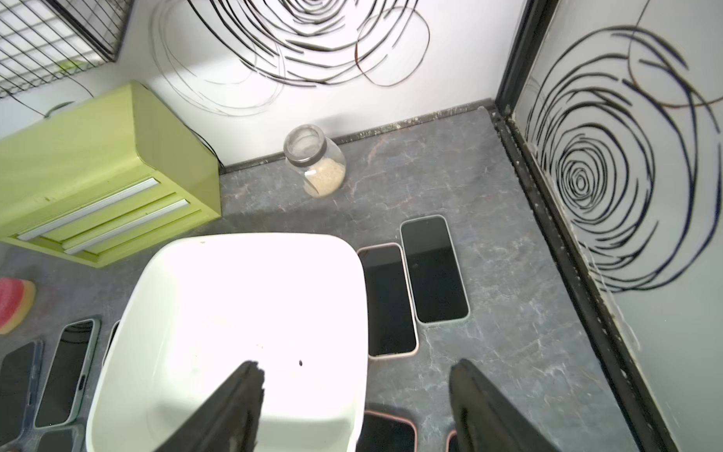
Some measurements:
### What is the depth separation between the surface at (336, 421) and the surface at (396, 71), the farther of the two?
125 mm

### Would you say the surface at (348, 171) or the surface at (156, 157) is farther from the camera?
the surface at (348, 171)

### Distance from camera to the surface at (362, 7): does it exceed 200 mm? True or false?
true

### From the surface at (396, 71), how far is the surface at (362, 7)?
112 mm

